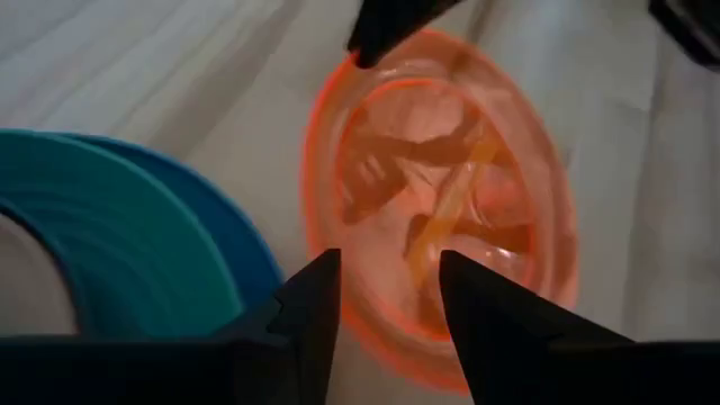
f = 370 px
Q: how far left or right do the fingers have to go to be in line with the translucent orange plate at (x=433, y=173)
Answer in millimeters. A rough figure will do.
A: 24 mm to the right to line up with the translucent orange plate at (x=433, y=173).
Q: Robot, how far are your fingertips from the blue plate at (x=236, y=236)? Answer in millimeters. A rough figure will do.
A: My estimate: 84 mm.
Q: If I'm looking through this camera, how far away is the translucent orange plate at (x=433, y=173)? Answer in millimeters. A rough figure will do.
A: Its depth is about 179 mm.
